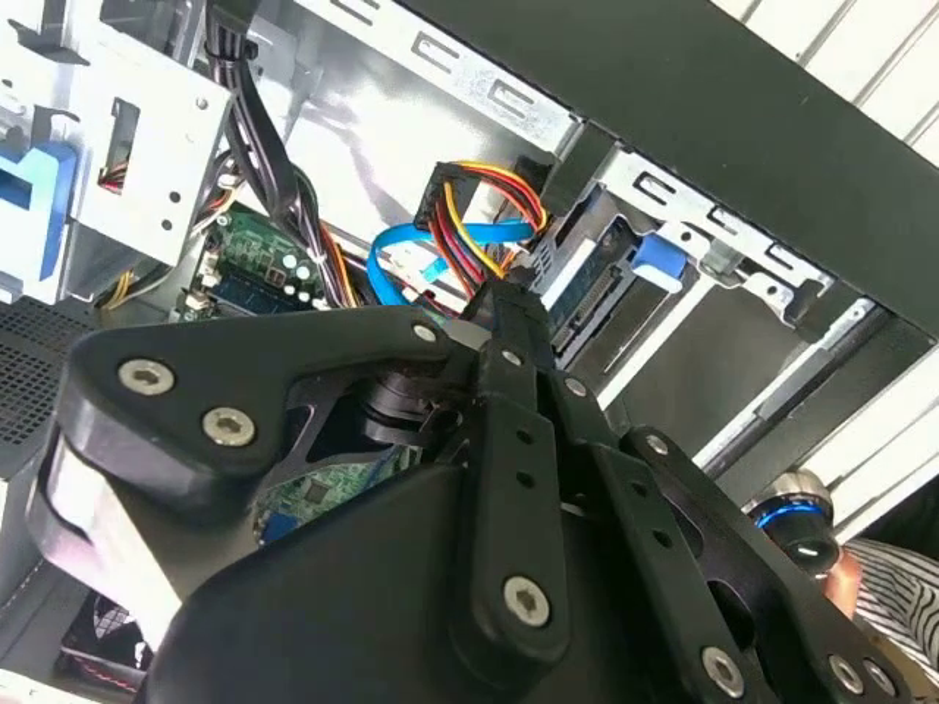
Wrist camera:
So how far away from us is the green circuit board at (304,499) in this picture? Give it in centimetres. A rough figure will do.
About 45 centimetres.
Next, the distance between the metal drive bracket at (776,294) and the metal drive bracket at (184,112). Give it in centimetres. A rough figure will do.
About 19 centimetres.
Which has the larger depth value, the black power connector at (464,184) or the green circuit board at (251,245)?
The green circuit board.
